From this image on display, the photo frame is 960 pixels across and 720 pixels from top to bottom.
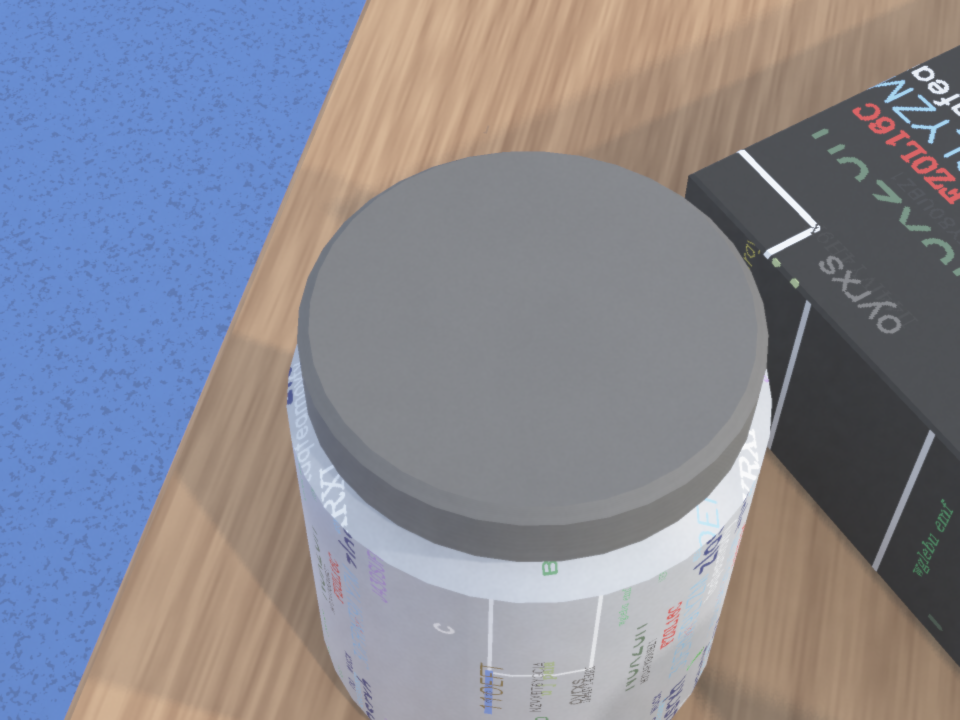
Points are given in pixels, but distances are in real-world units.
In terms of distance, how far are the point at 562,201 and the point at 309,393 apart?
56mm

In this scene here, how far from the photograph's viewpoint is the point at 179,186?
1473 mm

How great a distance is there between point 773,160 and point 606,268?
0.297 feet

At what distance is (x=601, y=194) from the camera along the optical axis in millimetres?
269

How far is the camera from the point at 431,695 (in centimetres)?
28.1

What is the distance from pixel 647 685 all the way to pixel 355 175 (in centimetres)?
17.2

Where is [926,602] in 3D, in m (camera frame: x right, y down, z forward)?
(0.092, 0.050, 0.324)

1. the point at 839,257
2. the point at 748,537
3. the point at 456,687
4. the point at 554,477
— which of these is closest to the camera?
the point at 554,477

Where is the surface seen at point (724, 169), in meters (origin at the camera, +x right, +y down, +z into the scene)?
(0.052, -0.040, 0.333)

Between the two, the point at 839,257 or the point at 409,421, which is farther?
the point at 839,257

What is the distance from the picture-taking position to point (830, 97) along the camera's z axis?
1.387 ft

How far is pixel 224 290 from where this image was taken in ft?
4.593

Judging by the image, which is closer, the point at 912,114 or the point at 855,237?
the point at 855,237

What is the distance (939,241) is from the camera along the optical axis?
1.055ft

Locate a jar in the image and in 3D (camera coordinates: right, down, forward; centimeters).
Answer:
(526, 440), at (0.7, 1.2, 23.9)

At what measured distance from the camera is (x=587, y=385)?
24.5 cm

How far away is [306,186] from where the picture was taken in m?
0.403

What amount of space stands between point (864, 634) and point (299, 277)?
156mm
